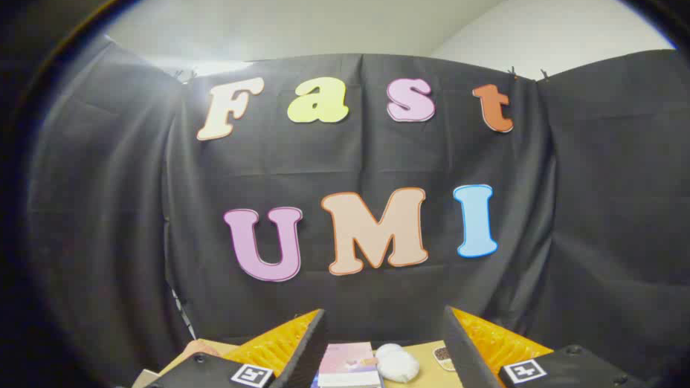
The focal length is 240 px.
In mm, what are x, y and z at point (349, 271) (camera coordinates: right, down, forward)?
(11, 321, 845)

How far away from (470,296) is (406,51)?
2509mm

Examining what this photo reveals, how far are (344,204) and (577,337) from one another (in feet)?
3.93

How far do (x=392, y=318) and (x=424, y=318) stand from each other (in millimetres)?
133

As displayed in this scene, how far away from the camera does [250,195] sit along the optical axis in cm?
91.8

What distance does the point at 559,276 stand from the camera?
2.276 feet

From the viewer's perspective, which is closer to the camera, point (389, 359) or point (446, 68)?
point (389, 359)

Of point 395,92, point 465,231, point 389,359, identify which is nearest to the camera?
point 389,359

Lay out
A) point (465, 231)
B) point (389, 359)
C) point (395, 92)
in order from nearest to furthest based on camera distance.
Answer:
point (389, 359), point (465, 231), point (395, 92)

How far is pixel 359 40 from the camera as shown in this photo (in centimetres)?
187.3

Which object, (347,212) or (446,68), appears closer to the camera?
(347,212)

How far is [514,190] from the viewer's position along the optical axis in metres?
0.85

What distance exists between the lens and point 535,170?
0.82m

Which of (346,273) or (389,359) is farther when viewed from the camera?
(346,273)

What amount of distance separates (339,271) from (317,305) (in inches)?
7.29

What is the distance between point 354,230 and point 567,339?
1107 millimetres

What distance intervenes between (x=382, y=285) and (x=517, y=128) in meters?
1.01

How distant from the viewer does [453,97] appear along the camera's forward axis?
0.96 m

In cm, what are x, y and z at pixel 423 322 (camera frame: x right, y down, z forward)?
(29.1, 57.7, 79.7)

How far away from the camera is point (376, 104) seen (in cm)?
94.2

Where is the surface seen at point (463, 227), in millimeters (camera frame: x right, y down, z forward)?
(455, 145, 854)

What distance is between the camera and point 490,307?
2.557ft

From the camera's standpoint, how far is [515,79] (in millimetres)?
958
